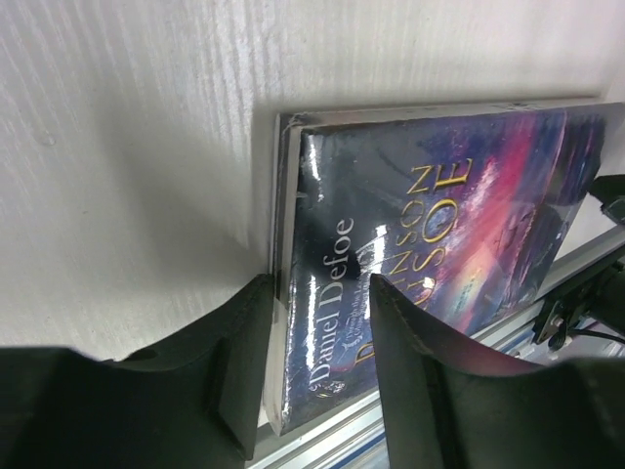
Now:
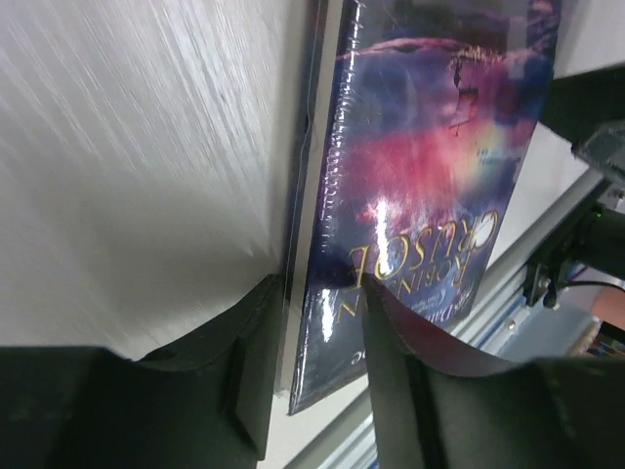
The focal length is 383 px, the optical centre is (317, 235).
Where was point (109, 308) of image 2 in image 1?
[255, 143]
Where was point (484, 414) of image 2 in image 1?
on the gripper
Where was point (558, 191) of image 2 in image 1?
[593, 239]
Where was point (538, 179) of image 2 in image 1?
[584, 215]
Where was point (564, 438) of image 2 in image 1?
on the gripper
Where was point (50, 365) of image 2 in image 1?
on the gripper
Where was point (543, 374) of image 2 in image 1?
on the gripper
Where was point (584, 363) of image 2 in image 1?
on the gripper
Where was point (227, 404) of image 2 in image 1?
on the gripper
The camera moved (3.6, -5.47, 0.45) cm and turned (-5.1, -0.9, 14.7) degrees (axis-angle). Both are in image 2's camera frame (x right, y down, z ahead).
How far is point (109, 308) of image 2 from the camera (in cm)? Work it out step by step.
Same point in image 1: (255, 143)
Lens distortion: small
With the camera's turn undone = (255, 143) rotated by (5.1, 0.9, -14.7) degrees = (234, 125)
Disparity in y = 125 - 308 = -183 px
Pixels from centre = 125 - 235 = -110 px
Depth = (focal length × move down - pixels from centre × move ahead) / disparity = (383 × (-5.47) - (-110) × 0.45) / (-183) = (-2095.01 - (-49.5)) / (-183) = -2045.51 / (-183) = 11.2 cm
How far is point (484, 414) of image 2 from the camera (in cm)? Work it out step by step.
Same point in image 1: it moves with the camera, so can't triangulate
Estimated depth ≈ 4.1 cm
